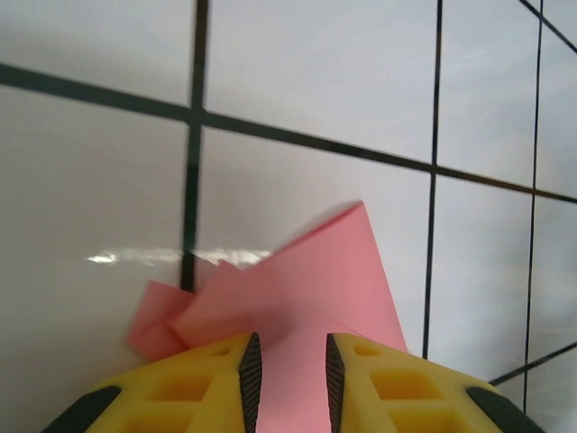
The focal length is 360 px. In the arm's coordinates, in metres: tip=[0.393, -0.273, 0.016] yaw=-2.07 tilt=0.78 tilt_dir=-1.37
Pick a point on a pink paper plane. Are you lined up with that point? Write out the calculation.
Pink paper plane: at (297, 280)
Where the gripper would land if lowered vertically: (274, 340)
Error right in the image ≈ 0.007 m
Error up in the image ≈ 0.016 m
Image right, in the arm's axes = (cos(yaw), sin(yaw)) = (cos(-2.07), sin(-2.07)) = (-0.479, -0.878)
Image up, in the arm's axes = (-sin(yaw), cos(yaw)) = (0.878, -0.479)
Move = error right × image right + error up × image up = 0.007 × (-0.479, -0.878) + 0.016 × (0.878, -0.479) = (0.011, -0.014) m
Target = tip + move = (0.393, -0.273) + (0.011, -0.014) = (0.404, -0.287) m
Distance to move = √(0.011² + (-0.014)²) = 0.018 m
Lined up (within 0.02 m)? 0.018 < 0.02, so yes
